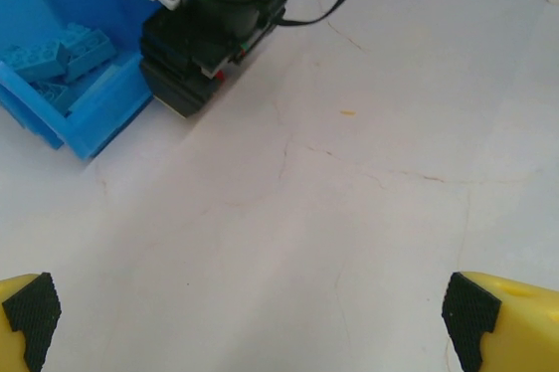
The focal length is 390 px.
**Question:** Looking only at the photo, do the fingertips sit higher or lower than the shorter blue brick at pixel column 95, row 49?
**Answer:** The fingertips are lower in the photo.

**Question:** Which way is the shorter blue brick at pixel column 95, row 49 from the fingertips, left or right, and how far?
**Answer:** Taken left-right from the claw, the shorter blue brick at pixel column 95, row 49 is located 159 millimeters to the left.

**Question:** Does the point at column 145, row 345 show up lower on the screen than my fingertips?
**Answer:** Yes.

